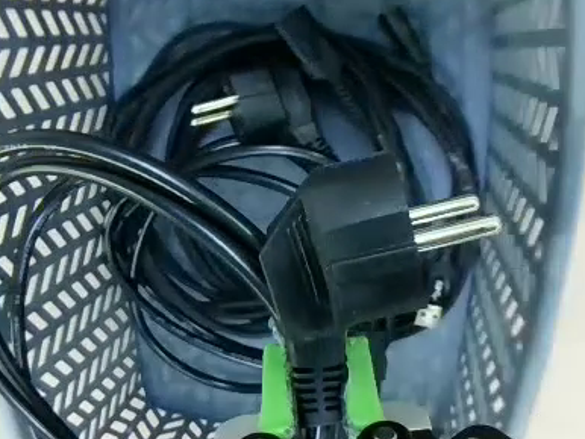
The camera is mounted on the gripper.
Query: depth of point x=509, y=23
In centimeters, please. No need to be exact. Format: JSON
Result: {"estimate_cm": 21}
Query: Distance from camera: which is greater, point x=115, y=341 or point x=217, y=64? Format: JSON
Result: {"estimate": "point x=115, y=341"}
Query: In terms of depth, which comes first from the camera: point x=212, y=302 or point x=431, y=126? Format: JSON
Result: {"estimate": "point x=431, y=126"}
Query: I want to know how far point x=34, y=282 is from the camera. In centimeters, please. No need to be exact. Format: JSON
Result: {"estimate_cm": 24}
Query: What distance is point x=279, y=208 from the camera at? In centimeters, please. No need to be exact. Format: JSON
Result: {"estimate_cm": 29}
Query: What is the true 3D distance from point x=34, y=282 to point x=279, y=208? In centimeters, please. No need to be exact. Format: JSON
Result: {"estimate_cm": 13}
